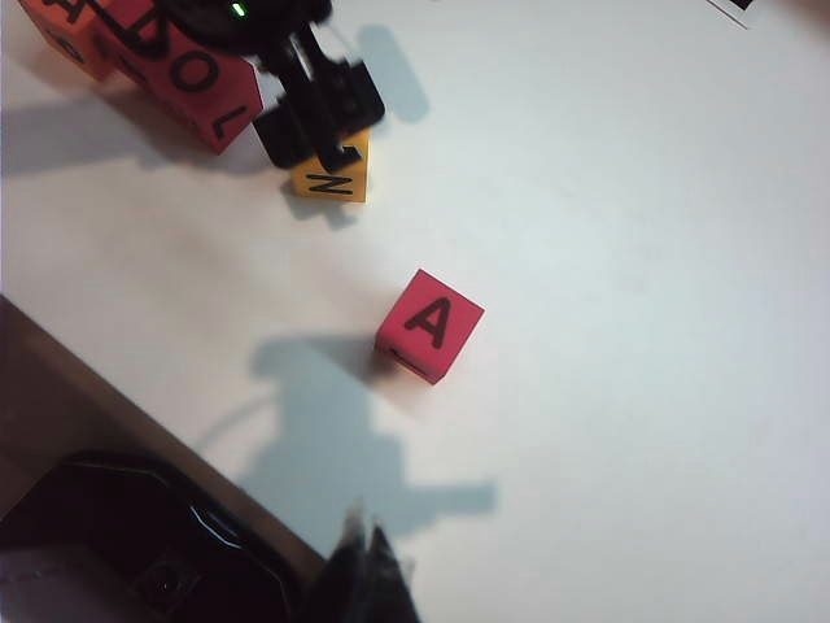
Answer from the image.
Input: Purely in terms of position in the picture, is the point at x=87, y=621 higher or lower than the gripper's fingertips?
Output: Lower.
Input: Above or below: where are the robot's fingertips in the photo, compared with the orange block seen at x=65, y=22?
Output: Below.
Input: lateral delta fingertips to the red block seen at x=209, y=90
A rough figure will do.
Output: Left by 0.14 m.
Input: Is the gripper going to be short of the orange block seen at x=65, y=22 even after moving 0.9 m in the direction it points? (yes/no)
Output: No.
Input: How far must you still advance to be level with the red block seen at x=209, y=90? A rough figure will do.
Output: About 0.34 m.
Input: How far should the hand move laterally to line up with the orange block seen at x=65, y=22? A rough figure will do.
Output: Left by 0.23 m.
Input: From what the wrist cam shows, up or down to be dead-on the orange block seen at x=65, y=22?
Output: Up.
